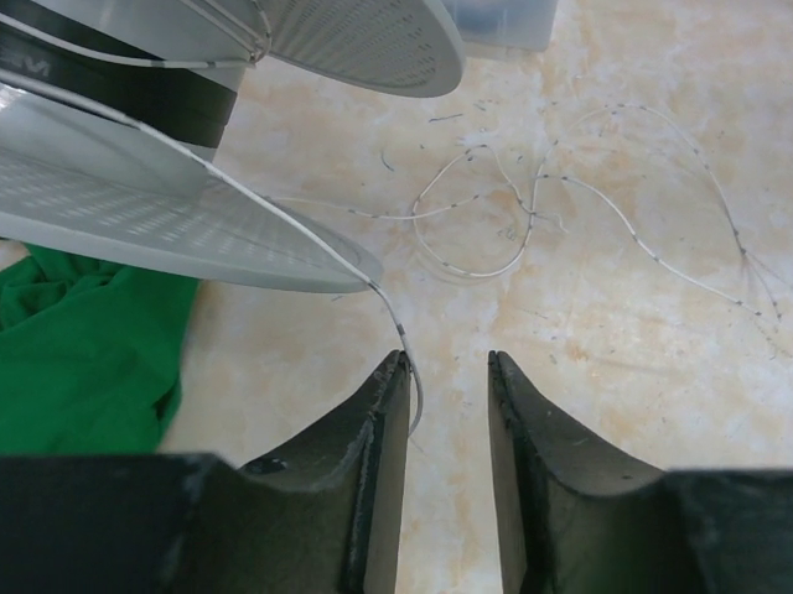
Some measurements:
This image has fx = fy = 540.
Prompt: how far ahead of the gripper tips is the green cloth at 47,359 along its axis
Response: Around 0.077 meters to go.

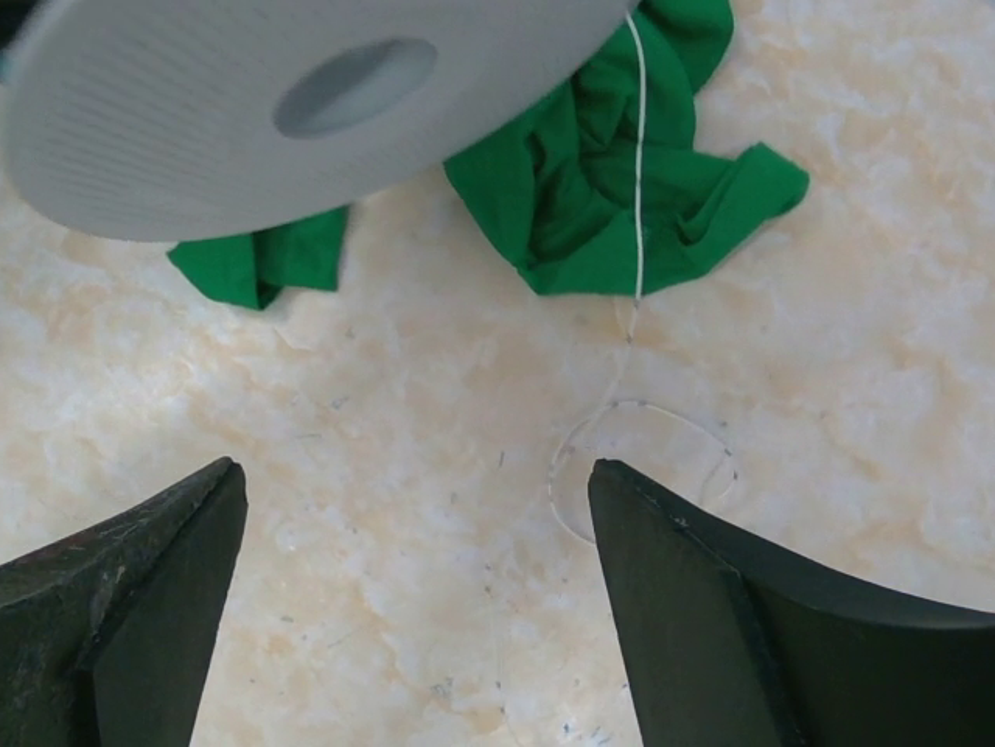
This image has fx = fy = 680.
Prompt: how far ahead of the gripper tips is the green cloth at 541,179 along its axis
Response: Around 0.209 meters to go.

